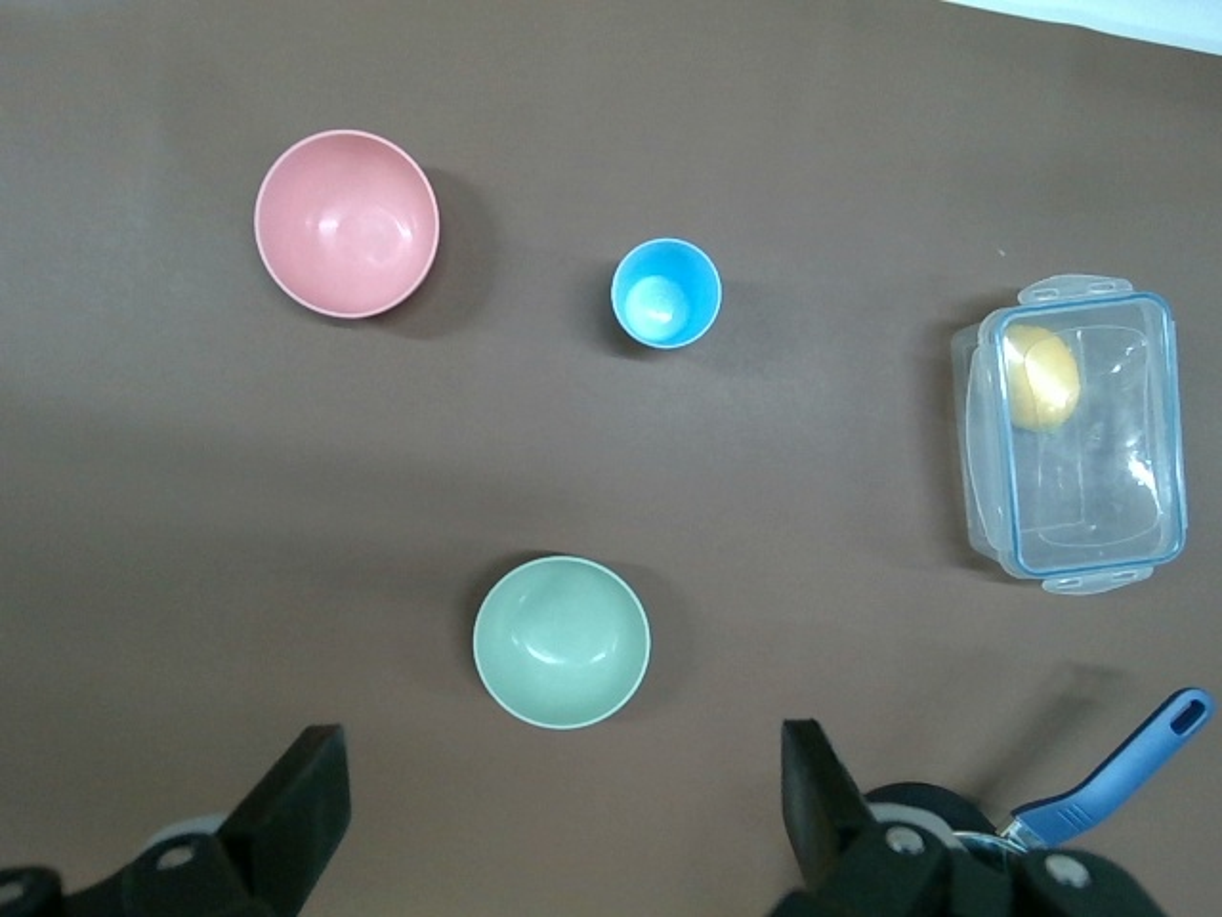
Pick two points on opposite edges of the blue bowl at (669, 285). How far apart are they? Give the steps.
Physical size ≈ 8.4 cm
Edge pixels: (666, 239), (666, 348)
Size in the image = 348 − 239 = 109 px
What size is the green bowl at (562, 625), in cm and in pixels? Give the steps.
Physical size ≈ 13.9 cm
Edge pixels: (500, 580), (623, 703)
Size in the image = √((623 − 500)² + (703 − 580)²) = 174 px
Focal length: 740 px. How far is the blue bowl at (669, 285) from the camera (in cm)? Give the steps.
Depth = focal length × physical size ÷ size in the image = 740 × 8.4 ÷ 109 = 57.0 cm
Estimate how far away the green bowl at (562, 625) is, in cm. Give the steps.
Depth = focal length × physical size ÷ size in the image = 740 × 13.9 ÷ 174 = 59.1 cm
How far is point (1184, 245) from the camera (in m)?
0.604
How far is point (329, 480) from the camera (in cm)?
60.5
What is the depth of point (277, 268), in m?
0.557
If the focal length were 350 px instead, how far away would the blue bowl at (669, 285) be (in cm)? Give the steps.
Depth = focal length × physical size ÷ size in the image = 350 × 8.4 ÷ 109 = 27.0 cm
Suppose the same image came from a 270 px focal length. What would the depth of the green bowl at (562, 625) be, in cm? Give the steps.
Depth = focal length × physical size ÷ size in the image = 270 × 13.9 ÷ 174 = 21.6 cm
